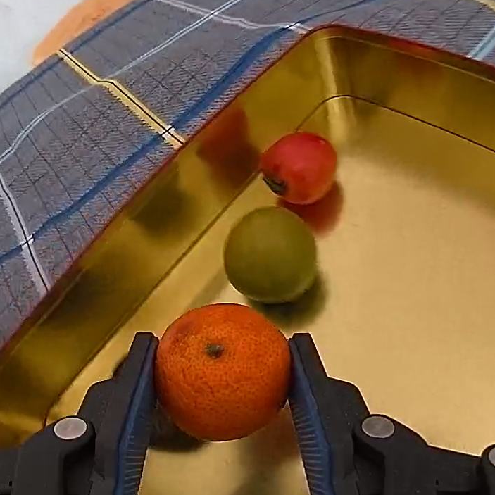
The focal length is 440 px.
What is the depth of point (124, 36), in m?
0.36
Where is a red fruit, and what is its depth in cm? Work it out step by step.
Pixel: (298, 166)
Edges: (277, 140), (326, 194)
Apparent size = sqrt((326 - 277)**2 + (194 - 140)**2) = 73 px
Real size ~ 3.1 cm
Depth = focal length * real size / apparent size = 440 * 3.1 / 73 = 18.7 cm
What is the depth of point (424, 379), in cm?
13.9
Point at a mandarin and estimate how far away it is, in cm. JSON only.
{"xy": [222, 372], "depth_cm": 9.8}
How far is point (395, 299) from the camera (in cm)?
15.8
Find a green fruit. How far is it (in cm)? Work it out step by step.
Pixel: (270, 254)
Edges: (267, 207), (273, 305)
Apparent size = sqrt((273 - 267)**2 + (305 - 207)**2) = 98 px
Real size ~ 3.6 cm
Depth = focal length * real size / apparent size = 440 * 3.6 / 98 = 16.2 cm
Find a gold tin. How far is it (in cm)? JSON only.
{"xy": [492, 291], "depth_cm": 14.5}
